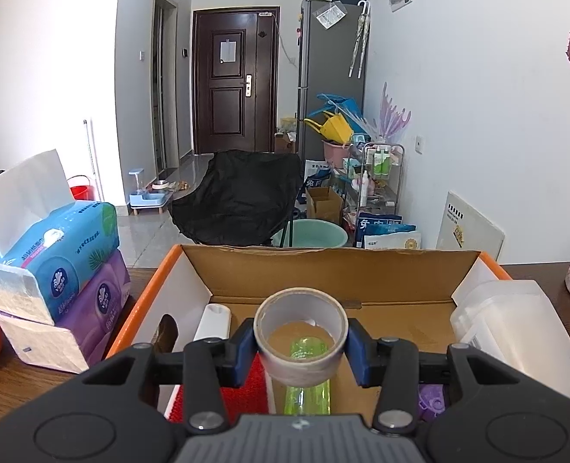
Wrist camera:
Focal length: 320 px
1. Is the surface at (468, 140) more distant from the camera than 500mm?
yep
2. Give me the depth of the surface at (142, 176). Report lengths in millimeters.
2691mm
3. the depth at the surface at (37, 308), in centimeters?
19.6cm
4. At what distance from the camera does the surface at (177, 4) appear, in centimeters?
308.9cm
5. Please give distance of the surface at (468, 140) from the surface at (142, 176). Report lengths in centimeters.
256.2cm
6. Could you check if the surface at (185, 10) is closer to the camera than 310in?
yep
